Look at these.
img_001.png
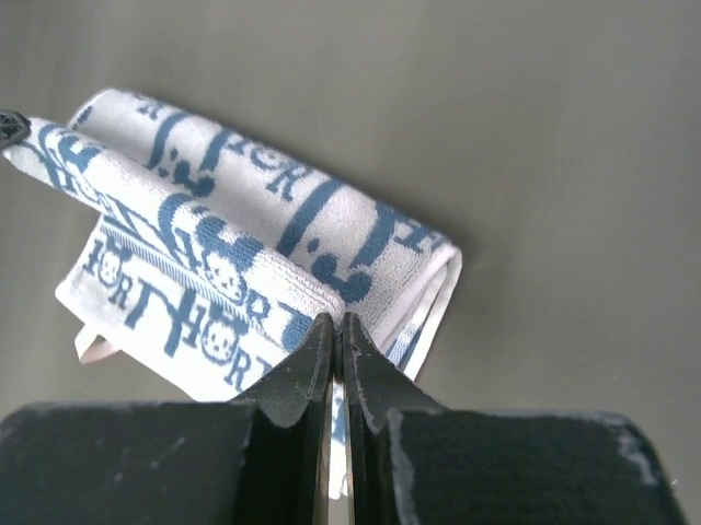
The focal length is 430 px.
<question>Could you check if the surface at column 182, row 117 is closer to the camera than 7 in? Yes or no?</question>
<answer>no</answer>
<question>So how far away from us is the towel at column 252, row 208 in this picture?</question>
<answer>Somewhere near 8.8 in.</answer>
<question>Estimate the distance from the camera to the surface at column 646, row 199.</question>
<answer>It's roughly 6.8 in from the lens.</answer>
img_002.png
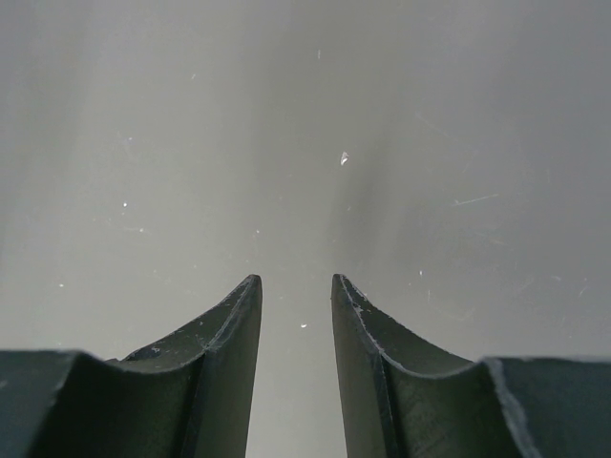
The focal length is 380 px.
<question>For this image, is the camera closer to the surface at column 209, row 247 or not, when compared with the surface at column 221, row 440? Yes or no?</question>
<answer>no</answer>
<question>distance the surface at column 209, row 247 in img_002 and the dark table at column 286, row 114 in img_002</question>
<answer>I get 3.9 in.</answer>
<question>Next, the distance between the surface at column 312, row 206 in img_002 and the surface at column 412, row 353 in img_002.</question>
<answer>The distance is about 6.0 in.</answer>
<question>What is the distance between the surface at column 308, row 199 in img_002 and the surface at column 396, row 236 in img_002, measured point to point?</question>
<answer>It's about 2.2 in.</answer>
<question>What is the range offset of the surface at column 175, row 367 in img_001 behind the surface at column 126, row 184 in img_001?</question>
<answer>2.7 in behind.</answer>
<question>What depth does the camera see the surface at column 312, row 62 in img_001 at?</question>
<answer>Close to 9.5 in.</answer>
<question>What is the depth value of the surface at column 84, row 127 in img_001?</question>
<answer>Maybe 10.6 in.</answer>
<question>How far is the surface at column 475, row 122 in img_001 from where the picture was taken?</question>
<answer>The depth is 7.9 in.</answer>
